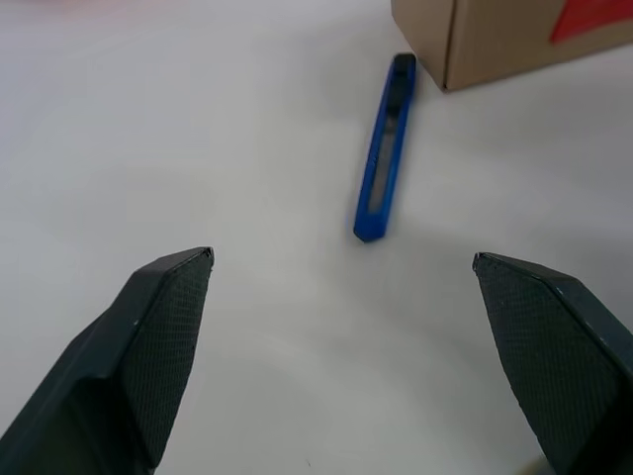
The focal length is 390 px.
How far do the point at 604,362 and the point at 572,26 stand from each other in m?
0.199

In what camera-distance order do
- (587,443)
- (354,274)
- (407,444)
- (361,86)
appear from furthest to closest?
1. (361,86)
2. (354,274)
3. (407,444)
4. (587,443)

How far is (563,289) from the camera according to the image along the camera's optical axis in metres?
0.071

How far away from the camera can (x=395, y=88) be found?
0.670 feet

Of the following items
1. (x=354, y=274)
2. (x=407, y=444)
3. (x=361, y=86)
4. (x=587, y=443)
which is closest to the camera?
(x=587, y=443)

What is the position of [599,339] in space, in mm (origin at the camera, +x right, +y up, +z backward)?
(45, -16, -61)

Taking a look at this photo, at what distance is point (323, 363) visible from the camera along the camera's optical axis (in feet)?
0.421

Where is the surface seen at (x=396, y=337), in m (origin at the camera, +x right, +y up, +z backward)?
(0.026, -0.032, -0.130)

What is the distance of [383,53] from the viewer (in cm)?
23.2

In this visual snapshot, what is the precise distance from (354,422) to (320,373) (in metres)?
0.018

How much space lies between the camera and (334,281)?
0.488 ft

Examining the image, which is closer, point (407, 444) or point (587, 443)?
point (587, 443)

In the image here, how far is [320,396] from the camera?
121 mm

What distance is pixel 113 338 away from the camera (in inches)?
2.38

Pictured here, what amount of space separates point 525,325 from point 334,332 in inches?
2.71

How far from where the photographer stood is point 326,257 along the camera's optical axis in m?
0.156

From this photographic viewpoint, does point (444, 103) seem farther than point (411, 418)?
Yes

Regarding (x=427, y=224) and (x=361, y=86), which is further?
(x=361, y=86)

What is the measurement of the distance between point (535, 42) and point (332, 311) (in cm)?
17.0

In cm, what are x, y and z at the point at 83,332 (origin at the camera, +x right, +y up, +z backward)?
(-3.8, -1.5, -6.3)

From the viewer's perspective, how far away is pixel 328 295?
145 millimetres

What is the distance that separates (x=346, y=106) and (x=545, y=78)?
0.101 meters

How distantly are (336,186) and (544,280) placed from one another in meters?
0.114
